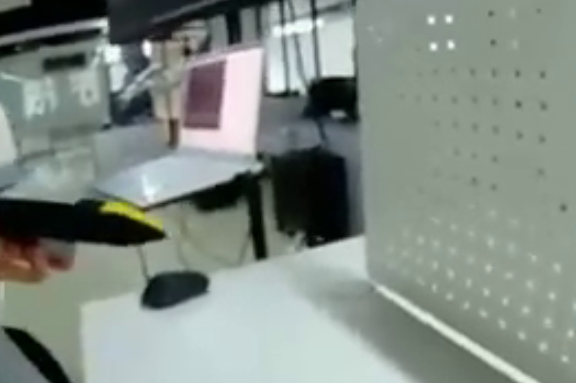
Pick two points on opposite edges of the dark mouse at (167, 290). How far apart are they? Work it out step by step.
True span ≈ 8.5 cm
Edge pixels: (144, 290), (205, 290)
Apparent span = 205 - 144 = 61 px
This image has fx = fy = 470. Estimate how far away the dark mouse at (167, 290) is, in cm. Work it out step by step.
Distance = focal length × true span / apparent span = 470 × 8.5 / 61 = 65.5 cm
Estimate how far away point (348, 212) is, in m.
2.780
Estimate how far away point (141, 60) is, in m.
4.805
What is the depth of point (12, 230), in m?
0.295
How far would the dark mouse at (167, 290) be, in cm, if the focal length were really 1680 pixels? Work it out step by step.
Distance = focal length × true span / apparent span = 1680 × 8.5 / 61 = 234.1 cm
